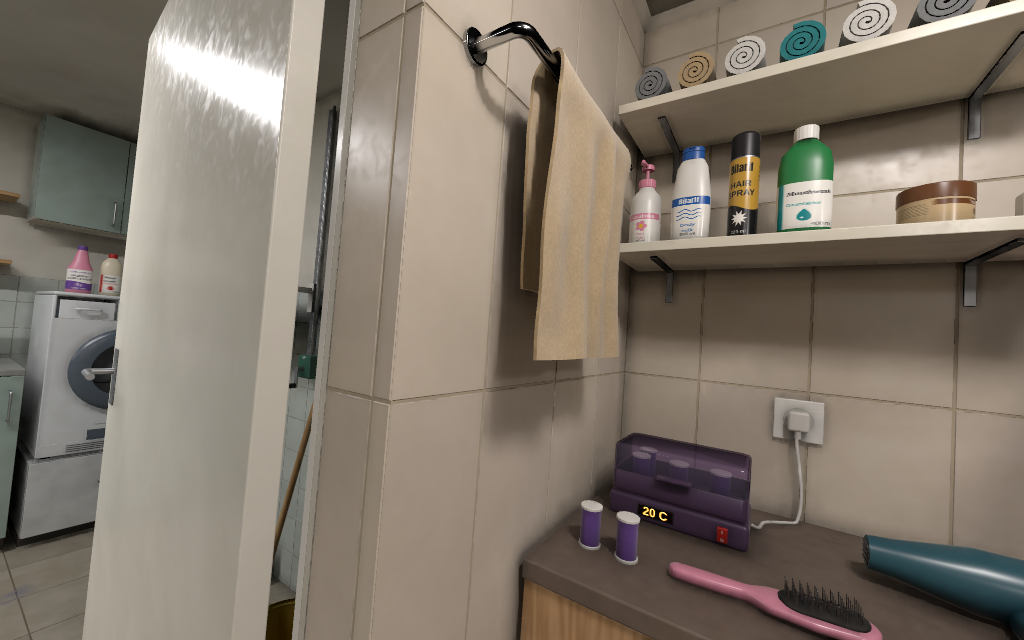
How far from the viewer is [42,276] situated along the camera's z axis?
90.91 inches

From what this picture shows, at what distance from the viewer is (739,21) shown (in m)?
0.918

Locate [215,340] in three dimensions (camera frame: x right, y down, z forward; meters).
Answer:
(-0.419, 0.029, 0.550)

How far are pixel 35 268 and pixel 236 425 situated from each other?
10.127ft

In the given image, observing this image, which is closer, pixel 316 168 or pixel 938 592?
pixel 938 592

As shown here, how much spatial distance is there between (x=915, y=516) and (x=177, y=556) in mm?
1236

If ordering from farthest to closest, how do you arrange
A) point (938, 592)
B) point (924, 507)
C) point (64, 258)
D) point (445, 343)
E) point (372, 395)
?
1. point (64, 258)
2. point (924, 507)
3. point (938, 592)
4. point (445, 343)
5. point (372, 395)

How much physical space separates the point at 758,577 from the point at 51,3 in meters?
2.698

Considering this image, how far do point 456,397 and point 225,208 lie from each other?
0.447 metres

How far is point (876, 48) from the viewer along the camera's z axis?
0.609 metres

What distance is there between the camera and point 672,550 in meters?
0.638

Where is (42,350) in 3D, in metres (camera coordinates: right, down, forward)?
(-2.428, 0.158, 2.011)

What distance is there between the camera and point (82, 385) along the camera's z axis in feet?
6.619

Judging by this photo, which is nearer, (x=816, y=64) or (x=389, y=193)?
(x=389, y=193)

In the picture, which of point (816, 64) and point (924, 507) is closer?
point (816, 64)

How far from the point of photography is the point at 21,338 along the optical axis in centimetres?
225.2

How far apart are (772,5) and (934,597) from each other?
45.66 inches

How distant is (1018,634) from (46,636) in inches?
102.63

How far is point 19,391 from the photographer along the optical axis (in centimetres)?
186.6

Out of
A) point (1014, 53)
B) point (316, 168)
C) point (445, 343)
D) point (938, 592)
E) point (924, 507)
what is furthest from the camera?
point (316, 168)

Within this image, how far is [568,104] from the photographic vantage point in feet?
1.585

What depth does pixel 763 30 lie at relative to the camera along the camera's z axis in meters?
0.891

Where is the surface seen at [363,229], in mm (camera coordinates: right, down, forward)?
(-162, -99, 424)
